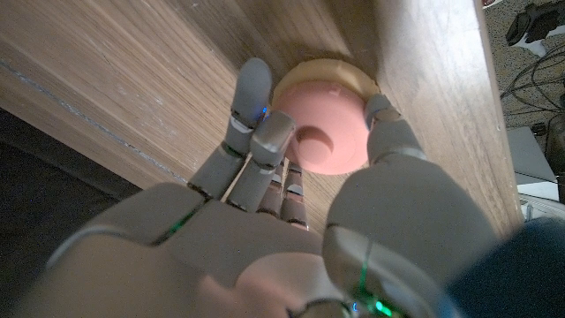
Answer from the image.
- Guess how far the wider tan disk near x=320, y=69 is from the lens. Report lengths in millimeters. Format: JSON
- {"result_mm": 130}
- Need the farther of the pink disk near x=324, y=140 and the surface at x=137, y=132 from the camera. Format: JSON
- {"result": "surface at x=137, y=132"}
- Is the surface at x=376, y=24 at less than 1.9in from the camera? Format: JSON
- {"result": false}
